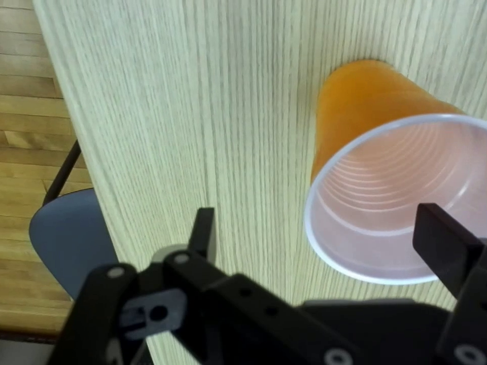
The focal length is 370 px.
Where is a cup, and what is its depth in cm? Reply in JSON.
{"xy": [408, 153], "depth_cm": 21.7}
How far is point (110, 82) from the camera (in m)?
0.259
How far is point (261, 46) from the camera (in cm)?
23.8
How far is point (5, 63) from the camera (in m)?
1.031
